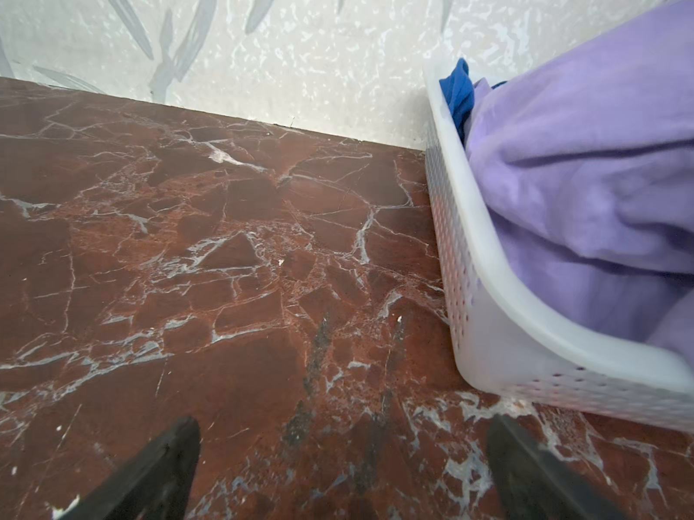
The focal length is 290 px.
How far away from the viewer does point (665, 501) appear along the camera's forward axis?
0.17 metres

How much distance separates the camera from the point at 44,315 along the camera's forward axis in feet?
0.57

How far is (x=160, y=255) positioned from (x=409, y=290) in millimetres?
195

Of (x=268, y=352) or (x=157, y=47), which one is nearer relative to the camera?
(x=268, y=352)

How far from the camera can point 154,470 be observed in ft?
0.23

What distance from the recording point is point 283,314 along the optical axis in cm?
20.4

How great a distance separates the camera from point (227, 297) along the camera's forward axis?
206mm

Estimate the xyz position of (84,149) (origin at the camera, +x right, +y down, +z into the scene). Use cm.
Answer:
(-26.7, -10.5, 29.3)

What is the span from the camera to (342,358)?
190 mm

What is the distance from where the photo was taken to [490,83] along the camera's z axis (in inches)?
15.49

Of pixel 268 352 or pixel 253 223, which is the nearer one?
pixel 268 352

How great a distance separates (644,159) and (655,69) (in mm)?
29

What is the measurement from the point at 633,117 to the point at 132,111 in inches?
18.40

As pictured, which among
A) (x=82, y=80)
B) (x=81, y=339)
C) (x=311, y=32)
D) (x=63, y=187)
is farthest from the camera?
(x=82, y=80)

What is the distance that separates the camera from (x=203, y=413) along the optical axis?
15.5cm

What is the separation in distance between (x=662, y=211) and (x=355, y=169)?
28.1 centimetres

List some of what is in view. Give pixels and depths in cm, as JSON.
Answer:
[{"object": "white basket", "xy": [497, 343], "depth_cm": 13.9}, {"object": "purple shirt", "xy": [610, 180], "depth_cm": 11.6}]

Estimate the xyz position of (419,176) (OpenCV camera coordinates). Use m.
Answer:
(0.090, -0.097, 0.369)
